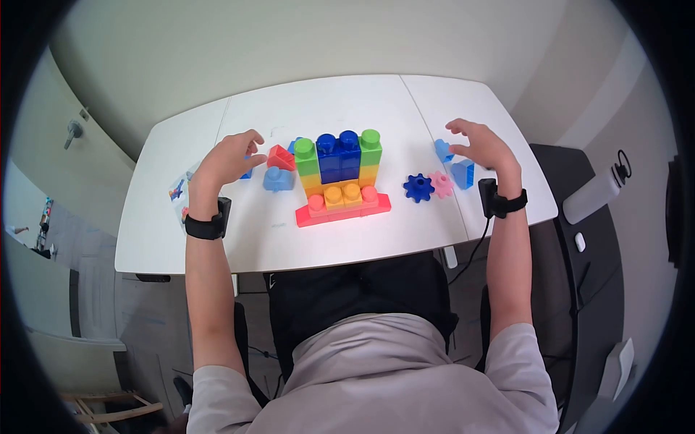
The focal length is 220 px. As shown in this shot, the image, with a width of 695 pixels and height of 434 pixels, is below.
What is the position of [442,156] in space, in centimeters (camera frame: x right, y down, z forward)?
(24.9, -13.9, 50.9)

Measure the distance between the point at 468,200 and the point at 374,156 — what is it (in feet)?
0.958

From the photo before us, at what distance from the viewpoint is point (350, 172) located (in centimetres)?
35.7

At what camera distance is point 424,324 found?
1.313 feet

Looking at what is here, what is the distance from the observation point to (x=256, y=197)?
486mm

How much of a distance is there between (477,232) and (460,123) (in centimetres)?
25.1

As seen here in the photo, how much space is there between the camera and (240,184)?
49.4 centimetres

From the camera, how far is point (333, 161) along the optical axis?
1.092 ft

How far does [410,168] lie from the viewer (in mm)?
500

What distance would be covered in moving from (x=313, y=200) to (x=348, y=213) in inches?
2.98

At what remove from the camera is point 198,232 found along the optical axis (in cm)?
27.7

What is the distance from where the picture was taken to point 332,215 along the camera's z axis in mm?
427

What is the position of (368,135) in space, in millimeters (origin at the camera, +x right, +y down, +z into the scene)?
(35, -108, 302)

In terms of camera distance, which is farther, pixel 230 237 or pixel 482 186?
pixel 230 237

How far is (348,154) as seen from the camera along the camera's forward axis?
12.74 inches

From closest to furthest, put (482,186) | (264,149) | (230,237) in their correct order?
(482,186), (230,237), (264,149)

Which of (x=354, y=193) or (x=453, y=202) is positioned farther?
(x=453, y=202)

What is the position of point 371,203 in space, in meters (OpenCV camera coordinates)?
(0.052, -0.016, 0.413)

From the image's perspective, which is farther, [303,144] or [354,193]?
[354,193]

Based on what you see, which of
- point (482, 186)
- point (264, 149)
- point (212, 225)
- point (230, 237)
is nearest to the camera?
point (212, 225)

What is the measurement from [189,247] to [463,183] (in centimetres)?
57.7

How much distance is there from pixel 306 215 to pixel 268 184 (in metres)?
0.111

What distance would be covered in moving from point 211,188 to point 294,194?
224 mm
